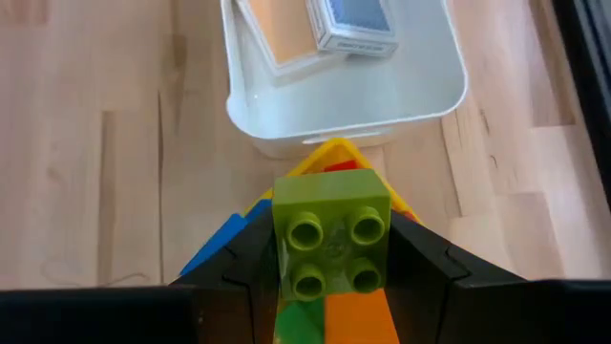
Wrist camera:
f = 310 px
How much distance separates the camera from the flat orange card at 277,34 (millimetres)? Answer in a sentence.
Looking through the camera, the flat orange card at 277,34 is about 239 millimetres away.
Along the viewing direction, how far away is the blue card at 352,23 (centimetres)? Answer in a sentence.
Looking through the camera, the blue card at 352,23 is about 22.4 centimetres away.
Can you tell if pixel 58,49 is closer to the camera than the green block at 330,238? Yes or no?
no
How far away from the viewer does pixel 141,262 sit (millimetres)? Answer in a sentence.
The estimated depth of pixel 141,262 from the camera is 223 millimetres.
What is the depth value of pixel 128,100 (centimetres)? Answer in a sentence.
The depth of pixel 128,100 is 24.5 centimetres.
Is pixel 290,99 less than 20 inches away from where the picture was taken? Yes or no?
yes
